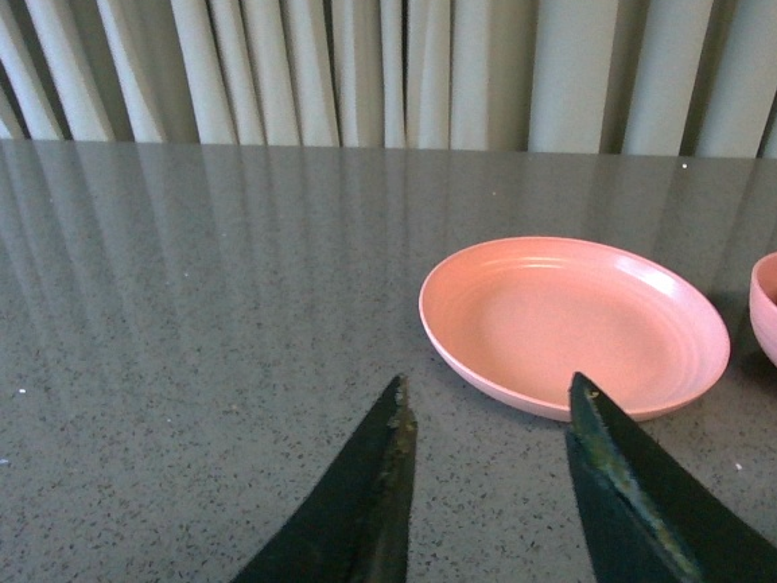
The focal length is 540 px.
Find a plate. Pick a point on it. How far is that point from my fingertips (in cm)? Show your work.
Where the fingertips would meet: pixel (477, 380), depth ≈ 10.2 cm
Plate: pixel (521, 313), depth ≈ 38.8 cm
Forward = object depth − fingertip depth = 38.8 − 10.2 = 28.6 cm
Right of the fingertips ≈ 5.7 cm
Down from the fingertips ≈ 1.1 cm
Total distance = √(forward² + right² + down²) = √(28.6² + 5.7² + 1.1²) = 29.2 cm
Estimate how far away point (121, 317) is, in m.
0.38
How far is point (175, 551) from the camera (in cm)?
23.4
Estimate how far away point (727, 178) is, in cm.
66.4
